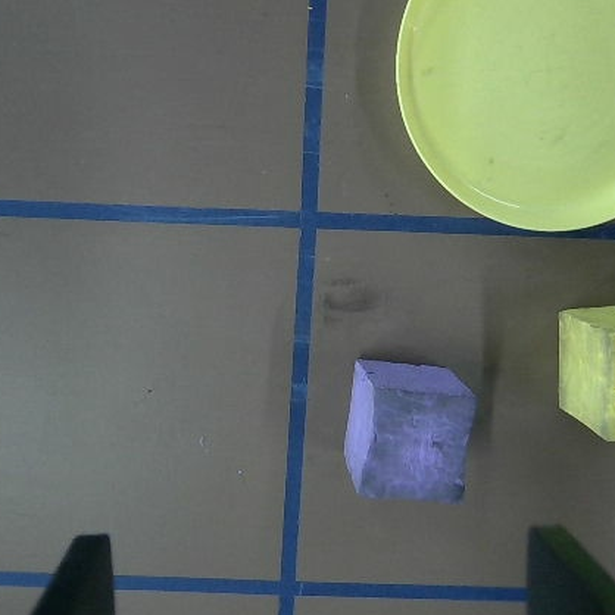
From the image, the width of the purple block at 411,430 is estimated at 7.7 cm.
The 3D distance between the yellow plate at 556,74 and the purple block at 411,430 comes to 22.3 cm.
